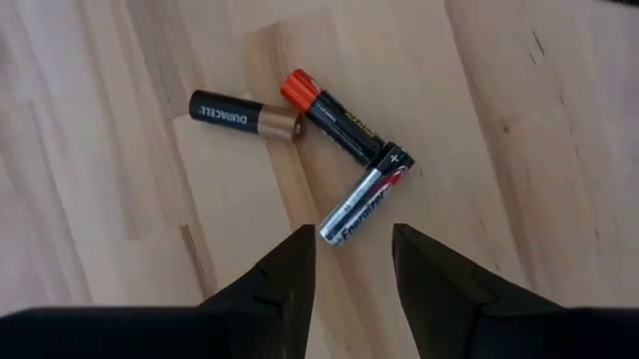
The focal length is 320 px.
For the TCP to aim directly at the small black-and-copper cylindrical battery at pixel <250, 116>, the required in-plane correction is 40 mm left and 35 mm up.
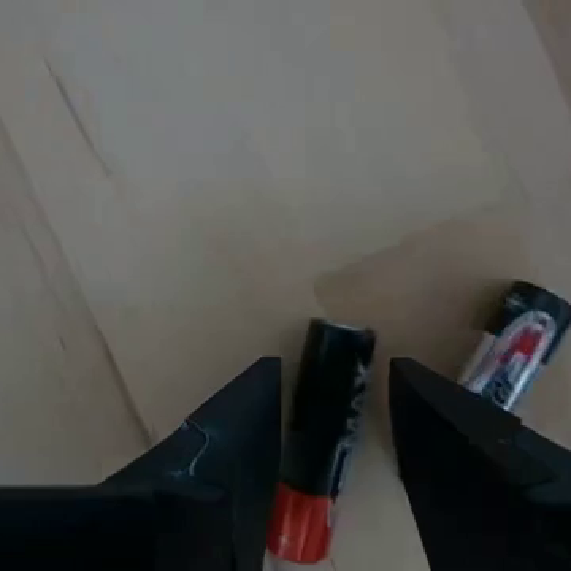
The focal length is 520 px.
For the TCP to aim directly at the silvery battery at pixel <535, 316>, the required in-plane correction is 40 mm right and 14 mm up.
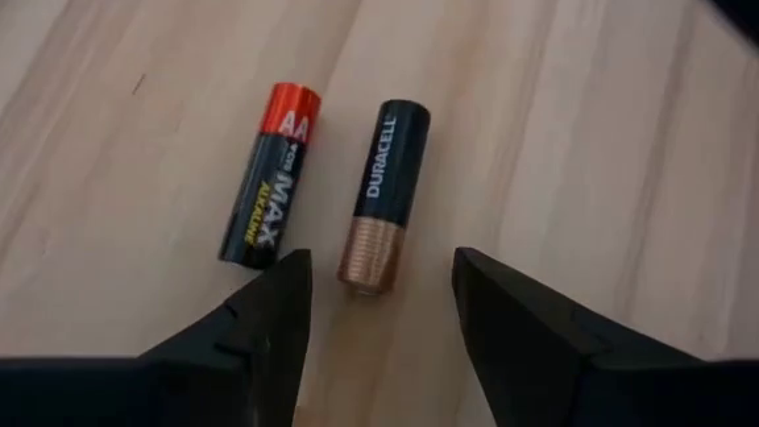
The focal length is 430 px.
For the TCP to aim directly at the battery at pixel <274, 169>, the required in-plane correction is 26 mm left and 25 mm up.
